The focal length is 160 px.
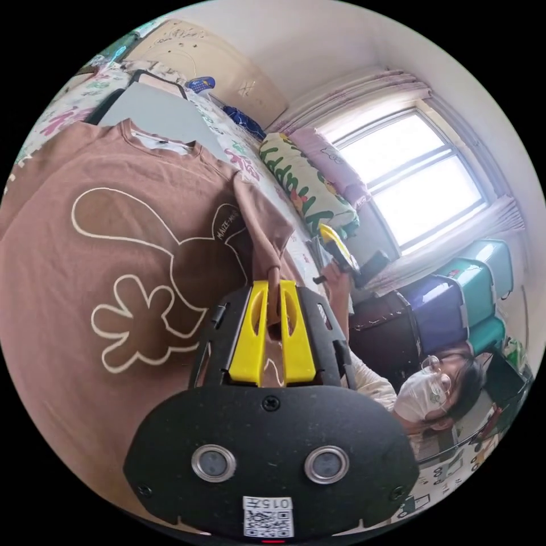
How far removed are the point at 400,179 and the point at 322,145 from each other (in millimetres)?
1151

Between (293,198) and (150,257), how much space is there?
1.09 m

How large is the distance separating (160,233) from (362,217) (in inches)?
68.92

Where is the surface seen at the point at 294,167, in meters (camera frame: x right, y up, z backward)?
(0.142, 0.834, -1.030)

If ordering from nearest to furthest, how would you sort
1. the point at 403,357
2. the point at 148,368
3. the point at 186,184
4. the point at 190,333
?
the point at 148,368 → the point at 190,333 → the point at 186,184 → the point at 403,357

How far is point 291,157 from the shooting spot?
1046mm

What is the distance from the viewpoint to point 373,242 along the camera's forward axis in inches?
56.96

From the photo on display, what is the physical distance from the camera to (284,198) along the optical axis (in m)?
0.99

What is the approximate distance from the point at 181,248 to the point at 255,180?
0.62 m

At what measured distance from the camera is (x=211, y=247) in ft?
0.93

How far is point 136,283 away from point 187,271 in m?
0.08

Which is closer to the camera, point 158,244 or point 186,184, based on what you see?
point 158,244

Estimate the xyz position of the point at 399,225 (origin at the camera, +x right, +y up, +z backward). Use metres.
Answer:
(1.468, 0.632, -1.507)

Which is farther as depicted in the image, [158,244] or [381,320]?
[381,320]

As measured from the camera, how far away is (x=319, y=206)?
0.99 meters

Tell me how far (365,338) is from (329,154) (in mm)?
1431

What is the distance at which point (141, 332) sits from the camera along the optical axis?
0.14 meters

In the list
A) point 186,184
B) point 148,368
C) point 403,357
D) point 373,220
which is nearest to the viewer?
point 148,368

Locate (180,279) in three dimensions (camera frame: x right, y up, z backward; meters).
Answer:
(-0.140, -0.001, -0.211)

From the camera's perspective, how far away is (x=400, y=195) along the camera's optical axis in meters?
1.42

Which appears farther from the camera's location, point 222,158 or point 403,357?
point 403,357

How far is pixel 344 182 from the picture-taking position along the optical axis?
3.309 ft

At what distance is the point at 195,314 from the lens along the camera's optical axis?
21.0cm
